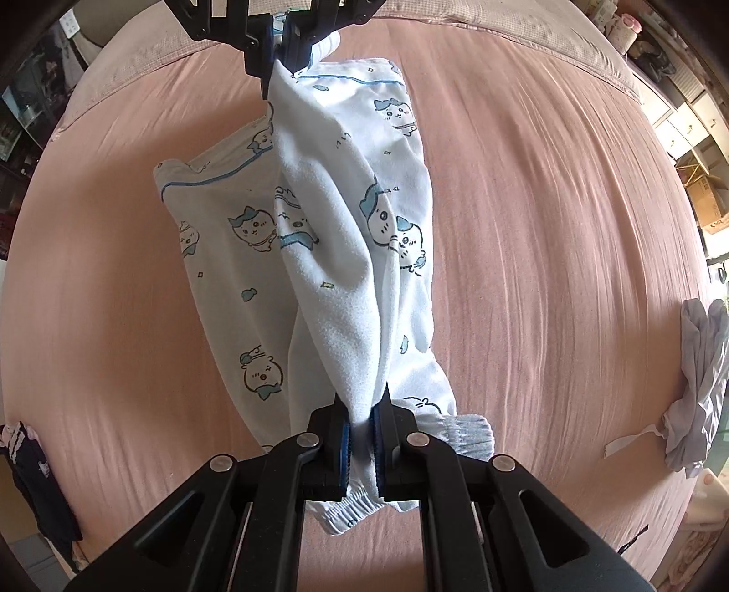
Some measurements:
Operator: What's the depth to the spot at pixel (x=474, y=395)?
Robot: 18.7cm
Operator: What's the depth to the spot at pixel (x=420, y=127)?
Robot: 21.5cm
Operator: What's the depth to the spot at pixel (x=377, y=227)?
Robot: 11.1cm
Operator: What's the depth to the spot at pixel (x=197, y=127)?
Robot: 21.7cm
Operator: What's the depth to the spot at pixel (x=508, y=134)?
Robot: 21.5cm
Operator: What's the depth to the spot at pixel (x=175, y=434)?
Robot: 18.1cm
